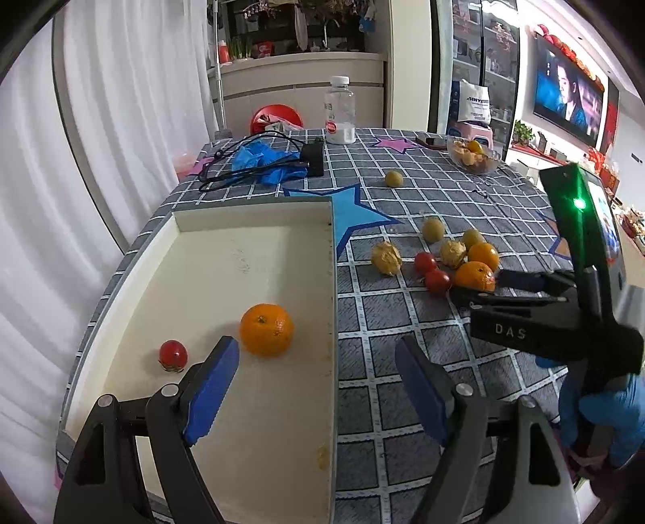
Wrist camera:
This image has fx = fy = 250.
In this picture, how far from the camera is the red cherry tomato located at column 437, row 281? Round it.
About 20 centimeters.
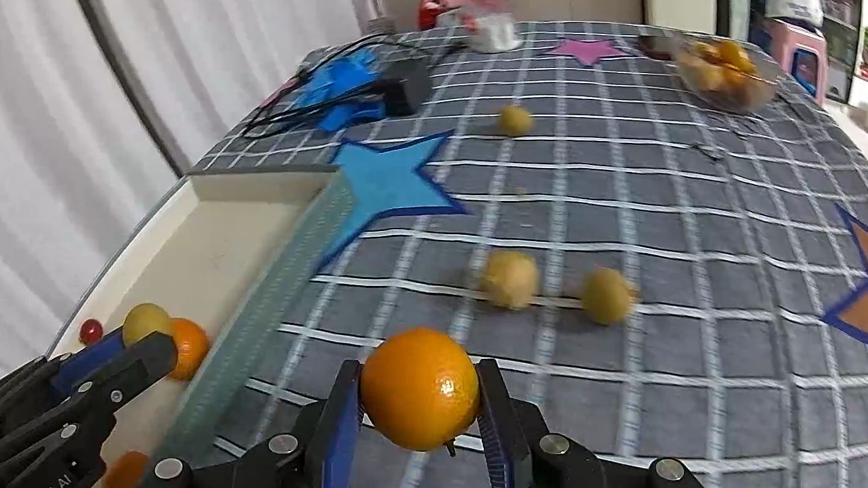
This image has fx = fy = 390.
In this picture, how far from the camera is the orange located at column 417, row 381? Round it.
About 10 centimeters.
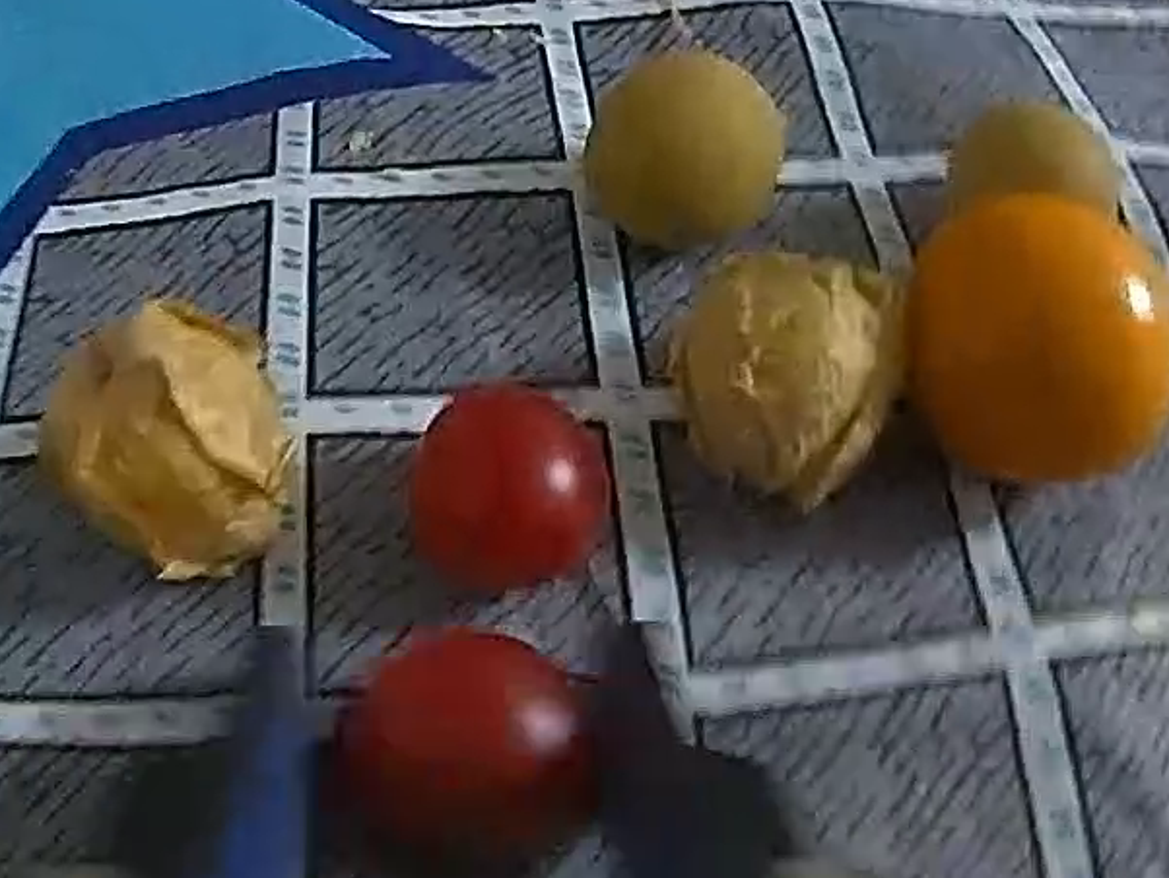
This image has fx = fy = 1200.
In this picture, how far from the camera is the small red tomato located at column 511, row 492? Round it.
About 12 centimeters.
